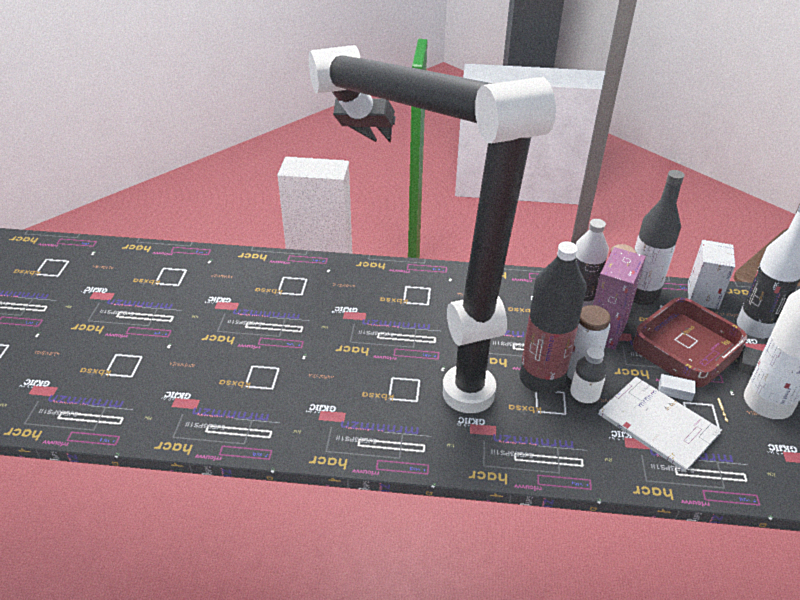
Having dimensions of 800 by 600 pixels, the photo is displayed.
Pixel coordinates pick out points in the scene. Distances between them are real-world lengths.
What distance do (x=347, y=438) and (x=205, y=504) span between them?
117.8cm

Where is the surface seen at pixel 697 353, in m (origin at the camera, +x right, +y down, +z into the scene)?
(0.592, 0.106, 1.486)

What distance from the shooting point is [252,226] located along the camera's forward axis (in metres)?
3.420

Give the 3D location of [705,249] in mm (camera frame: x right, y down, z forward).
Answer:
(636, -105, 1557)

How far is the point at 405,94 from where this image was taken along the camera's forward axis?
1.124 m

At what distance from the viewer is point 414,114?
2544mm

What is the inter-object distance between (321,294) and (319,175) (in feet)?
2.920

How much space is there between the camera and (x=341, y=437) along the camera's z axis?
132.2cm

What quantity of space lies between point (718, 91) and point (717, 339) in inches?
96.80

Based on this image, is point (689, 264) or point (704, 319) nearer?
point (704, 319)

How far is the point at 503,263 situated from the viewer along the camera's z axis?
3.789 feet

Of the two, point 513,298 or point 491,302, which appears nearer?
point 491,302

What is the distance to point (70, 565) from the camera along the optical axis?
2152mm

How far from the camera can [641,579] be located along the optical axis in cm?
213.9

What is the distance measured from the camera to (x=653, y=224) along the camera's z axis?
148.2 cm

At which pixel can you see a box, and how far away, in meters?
[618, 290], 1.406 meters

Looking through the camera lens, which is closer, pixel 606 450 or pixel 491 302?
pixel 491 302

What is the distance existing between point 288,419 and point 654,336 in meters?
0.753
